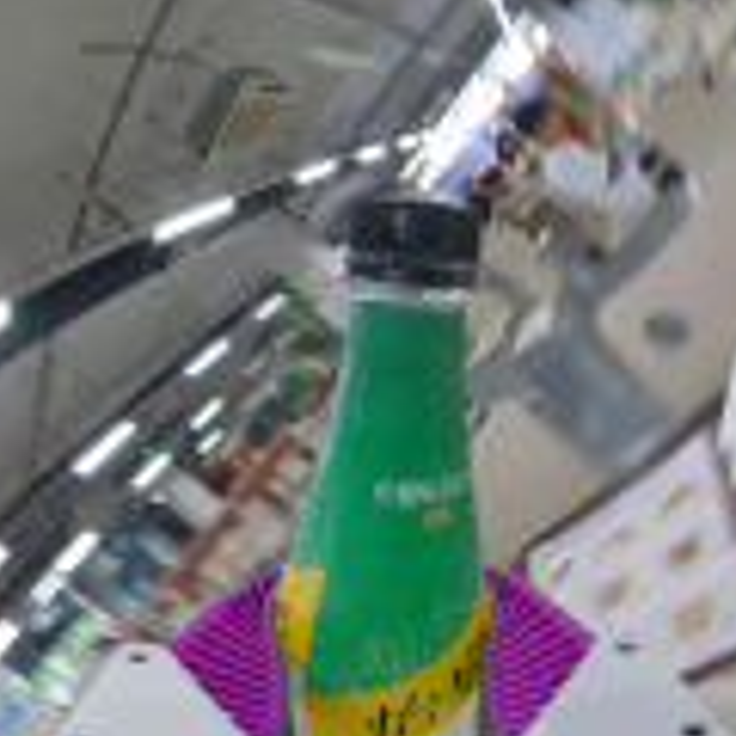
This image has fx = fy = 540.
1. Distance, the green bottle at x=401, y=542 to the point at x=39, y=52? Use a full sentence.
Between the green bottle at x=401, y=542 and the point at x=39, y=52, the distance is 3.67 m.
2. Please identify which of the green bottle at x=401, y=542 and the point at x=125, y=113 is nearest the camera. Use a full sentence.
For the green bottle at x=401, y=542 versus the point at x=125, y=113, closer to the camera is the green bottle at x=401, y=542.
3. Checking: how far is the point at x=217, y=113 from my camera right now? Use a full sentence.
Along the camera's viewing axis, the point at x=217, y=113 is 3.80 m out.
